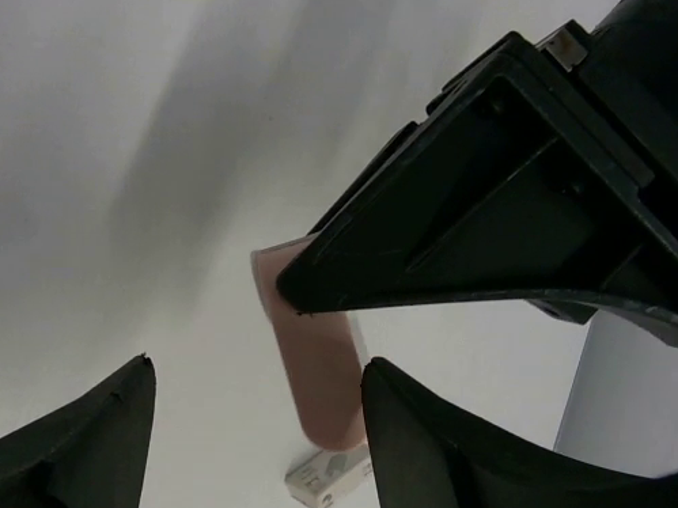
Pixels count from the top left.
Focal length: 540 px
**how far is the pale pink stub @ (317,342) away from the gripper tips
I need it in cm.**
1.9 centimetres.

